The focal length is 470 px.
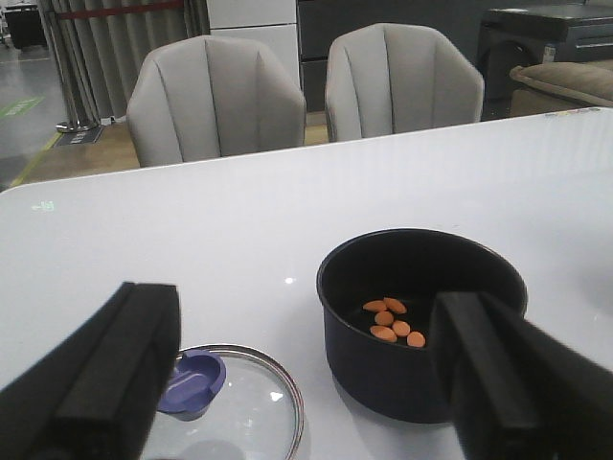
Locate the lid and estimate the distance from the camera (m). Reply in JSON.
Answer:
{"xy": [235, 402], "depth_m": 0.405}

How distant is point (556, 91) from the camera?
1686 mm

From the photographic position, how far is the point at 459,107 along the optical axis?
139.0 cm

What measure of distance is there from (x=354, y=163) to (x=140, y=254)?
41.7 centimetres

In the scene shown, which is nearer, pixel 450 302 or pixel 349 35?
pixel 450 302

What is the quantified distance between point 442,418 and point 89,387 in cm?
34.9

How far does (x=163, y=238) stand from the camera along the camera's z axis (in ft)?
2.171

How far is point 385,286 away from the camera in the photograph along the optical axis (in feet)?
1.623

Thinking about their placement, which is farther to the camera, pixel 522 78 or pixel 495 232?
pixel 522 78

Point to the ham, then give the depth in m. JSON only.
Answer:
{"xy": [397, 326], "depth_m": 0.464}

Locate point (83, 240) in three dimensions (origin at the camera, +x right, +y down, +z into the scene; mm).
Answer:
(-317, 44, 671)

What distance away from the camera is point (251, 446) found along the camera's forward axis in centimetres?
36.8

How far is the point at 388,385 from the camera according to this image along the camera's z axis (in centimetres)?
35.6

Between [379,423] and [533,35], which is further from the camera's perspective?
[533,35]

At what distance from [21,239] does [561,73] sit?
175.0 centimetres

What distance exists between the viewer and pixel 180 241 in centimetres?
65.1

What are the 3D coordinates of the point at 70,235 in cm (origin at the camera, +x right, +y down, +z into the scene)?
(-34.3, 3.8, 68.4)

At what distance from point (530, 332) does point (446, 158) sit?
2.670 feet

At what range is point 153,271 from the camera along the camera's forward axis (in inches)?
23.25
